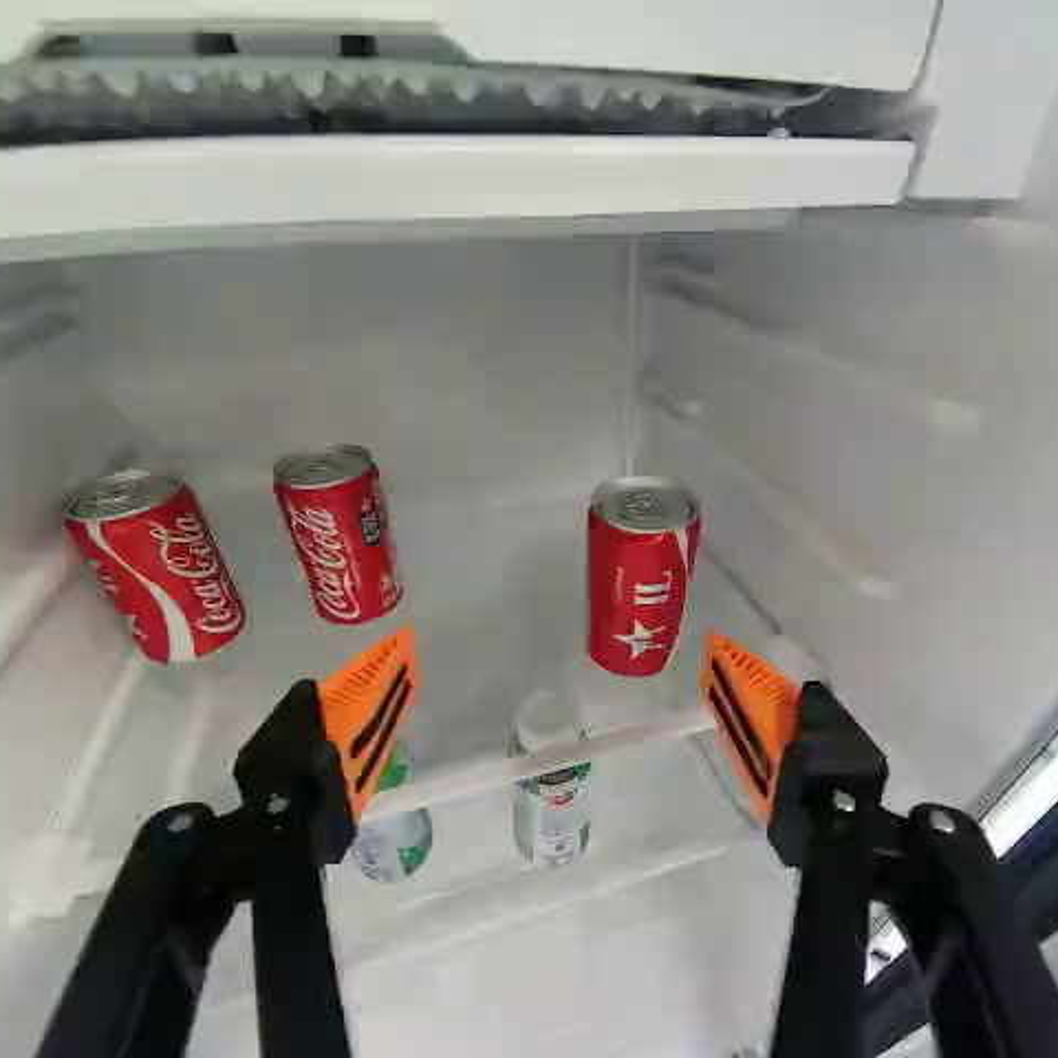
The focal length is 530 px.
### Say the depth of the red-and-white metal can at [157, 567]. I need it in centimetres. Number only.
27.5

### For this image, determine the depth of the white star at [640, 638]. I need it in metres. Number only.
0.284

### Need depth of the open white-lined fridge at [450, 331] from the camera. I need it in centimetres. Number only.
40.1

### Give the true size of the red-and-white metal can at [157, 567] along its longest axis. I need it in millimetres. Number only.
112

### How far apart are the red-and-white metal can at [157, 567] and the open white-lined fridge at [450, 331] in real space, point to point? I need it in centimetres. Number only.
25.2

